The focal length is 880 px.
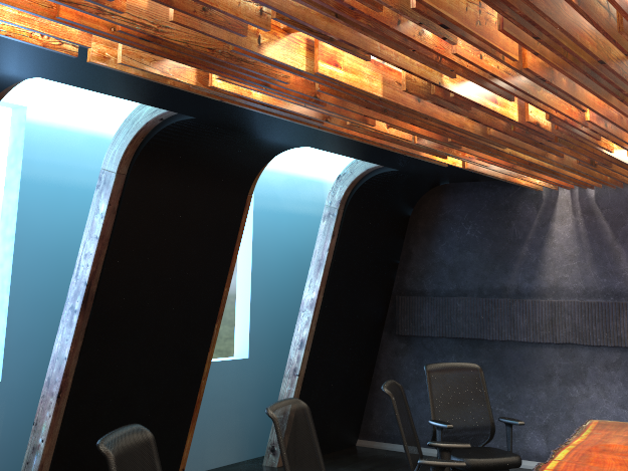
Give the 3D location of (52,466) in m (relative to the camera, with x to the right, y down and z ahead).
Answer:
(-1.95, 1.69, 6.99)

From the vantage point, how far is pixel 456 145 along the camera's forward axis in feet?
22.4

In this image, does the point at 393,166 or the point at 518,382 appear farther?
the point at 518,382

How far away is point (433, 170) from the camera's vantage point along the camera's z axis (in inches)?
364

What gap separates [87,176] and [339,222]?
281 centimetres

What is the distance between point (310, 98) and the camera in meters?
5.18

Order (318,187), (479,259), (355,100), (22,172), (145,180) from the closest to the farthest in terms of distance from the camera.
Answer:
(355,100) → (145,180) → (22,172) → (479,259) → (318,187)

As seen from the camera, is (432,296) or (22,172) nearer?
(22,172)

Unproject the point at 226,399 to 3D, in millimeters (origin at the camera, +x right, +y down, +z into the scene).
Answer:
(-925, 1693, 9789)

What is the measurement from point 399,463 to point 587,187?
3.58m

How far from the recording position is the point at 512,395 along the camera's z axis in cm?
1012

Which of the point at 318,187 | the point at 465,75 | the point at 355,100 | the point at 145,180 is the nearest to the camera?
the point at 465,75

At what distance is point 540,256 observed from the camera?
32.8 feet

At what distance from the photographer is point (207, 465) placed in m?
9.53

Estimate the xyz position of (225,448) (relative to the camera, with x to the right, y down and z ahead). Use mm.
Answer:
(-926, 2180, 9779)

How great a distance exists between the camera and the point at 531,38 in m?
3.91

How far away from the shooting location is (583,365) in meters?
9.73

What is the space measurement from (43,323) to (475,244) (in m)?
5.02

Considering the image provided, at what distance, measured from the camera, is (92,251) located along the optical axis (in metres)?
6.78

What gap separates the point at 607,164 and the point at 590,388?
9.81 feet

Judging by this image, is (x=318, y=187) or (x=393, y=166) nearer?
(x=393, y=166)

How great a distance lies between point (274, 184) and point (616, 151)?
14.4 feet

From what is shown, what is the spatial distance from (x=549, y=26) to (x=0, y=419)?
5.55 meters
